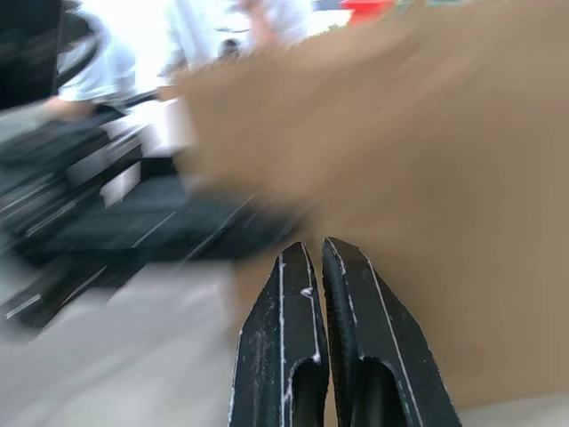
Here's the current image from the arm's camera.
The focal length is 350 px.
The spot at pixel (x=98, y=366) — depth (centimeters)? 18.0
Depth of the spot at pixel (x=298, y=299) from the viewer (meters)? 0.068
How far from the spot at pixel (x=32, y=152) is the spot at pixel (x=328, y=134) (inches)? 3.4
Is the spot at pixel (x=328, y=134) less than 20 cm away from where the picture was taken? yes
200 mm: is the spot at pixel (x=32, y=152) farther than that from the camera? no
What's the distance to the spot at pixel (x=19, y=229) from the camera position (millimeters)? 99
